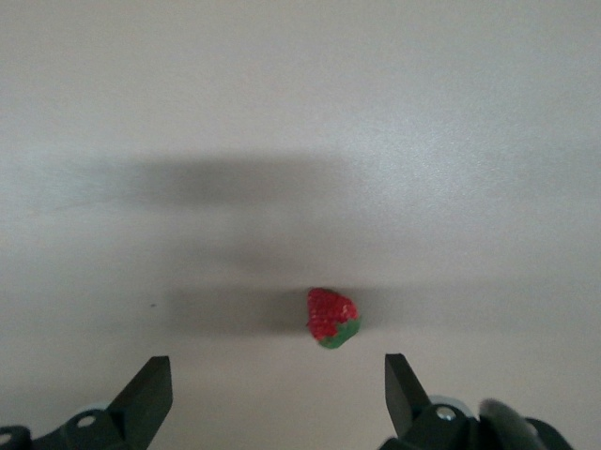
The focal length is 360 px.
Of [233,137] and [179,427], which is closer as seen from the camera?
[233,137]

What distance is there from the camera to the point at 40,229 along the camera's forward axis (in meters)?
0.236

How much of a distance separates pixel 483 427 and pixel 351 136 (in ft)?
0.534

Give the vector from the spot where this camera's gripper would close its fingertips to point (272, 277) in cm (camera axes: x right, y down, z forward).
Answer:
(-0.8, -2.7, 7.0)

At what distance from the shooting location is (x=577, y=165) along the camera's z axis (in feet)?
0.706

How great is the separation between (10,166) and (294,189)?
18.3 cm

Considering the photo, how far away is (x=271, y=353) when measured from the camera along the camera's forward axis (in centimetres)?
24.0

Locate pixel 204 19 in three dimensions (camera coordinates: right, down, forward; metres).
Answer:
(-0.059, -0.123, 0.214)

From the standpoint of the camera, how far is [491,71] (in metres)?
0.210

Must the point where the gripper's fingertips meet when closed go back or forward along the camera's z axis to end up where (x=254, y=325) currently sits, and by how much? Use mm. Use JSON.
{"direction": "forward", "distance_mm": 75}

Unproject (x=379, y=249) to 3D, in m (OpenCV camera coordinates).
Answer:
(0.048, 0.015, 0.228)

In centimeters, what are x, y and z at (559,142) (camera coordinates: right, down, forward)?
(15.2, -5.0, 21.4)

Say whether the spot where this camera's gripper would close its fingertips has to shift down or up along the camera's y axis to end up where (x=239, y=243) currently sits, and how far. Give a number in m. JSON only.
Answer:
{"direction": "up", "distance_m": 0.049}

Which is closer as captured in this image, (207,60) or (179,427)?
(207,60)

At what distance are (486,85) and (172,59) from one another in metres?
0.188

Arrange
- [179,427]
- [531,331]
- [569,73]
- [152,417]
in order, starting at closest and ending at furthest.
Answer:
1. [152,417]
2. [569,73]
3. [531,331]
4. [179,427]

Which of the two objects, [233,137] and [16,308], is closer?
[233,137]

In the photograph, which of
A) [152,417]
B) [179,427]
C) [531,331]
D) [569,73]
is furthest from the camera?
[179,427]

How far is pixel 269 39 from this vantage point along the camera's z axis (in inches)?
8.41

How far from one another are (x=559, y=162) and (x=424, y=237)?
90mm

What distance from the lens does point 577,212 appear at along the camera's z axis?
21.9 centimetres

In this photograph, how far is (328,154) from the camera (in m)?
0.221

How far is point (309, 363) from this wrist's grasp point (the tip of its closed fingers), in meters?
0.084

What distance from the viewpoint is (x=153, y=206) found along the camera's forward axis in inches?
9.09

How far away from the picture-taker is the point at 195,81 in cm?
21.9

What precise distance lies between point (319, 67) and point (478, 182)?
11.8 centimetres

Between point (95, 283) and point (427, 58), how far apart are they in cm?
25.3
